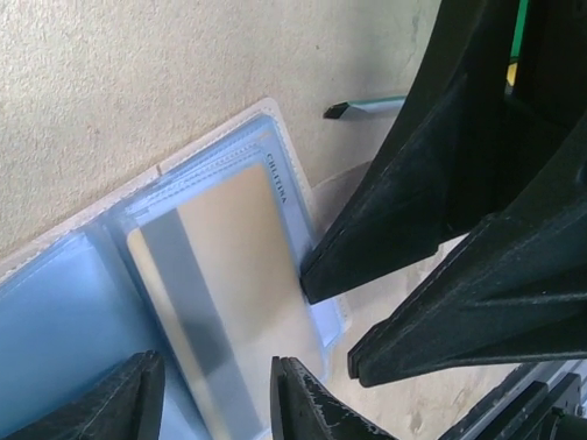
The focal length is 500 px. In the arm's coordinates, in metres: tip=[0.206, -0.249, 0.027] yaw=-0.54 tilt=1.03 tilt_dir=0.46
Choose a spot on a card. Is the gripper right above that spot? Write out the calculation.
Card: pixel (230, 274)
Where the gripper would land: (196, 361)
Offset right in the image ≈ 0.010 m
Offset up in the image ≈ 0.027 m
Image right, in the arm's axes = (cos(yaw), sin(yaw)) = (cos(-0.54), sin(-0.54)) = (0.858, -0.514)
Image up, in the arm's axes = (-sin(yaw), cos(yaw)) = (0.514, 0.858)
Move = offset right * image right + offset up * image up = 0.010 * (0.858, -0.514) + 0.027 * (0.514, 0.858) = (0.022, 0.018) m
Goal = tip + move = (0.206, -0.249) + (0.022, 0.018) = (0.228, -0.231) m
Length of the move = sqrt(0.022^2 + 0.018^2) = 0.028 m
Lined up (within 0.02 m)? 0.028 >= 0.02, so no
